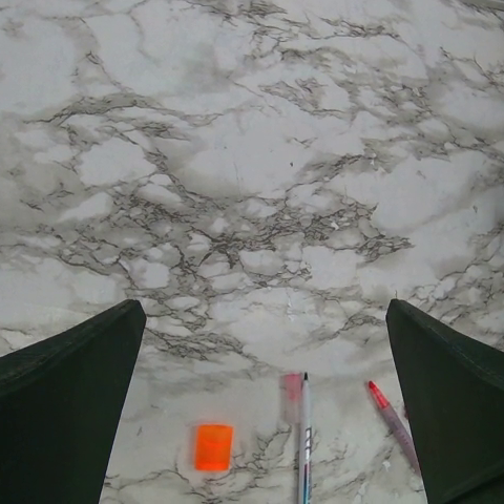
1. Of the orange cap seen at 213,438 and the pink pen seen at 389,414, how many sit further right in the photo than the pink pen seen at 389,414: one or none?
none
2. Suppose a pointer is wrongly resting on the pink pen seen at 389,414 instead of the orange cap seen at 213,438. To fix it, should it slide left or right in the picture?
left
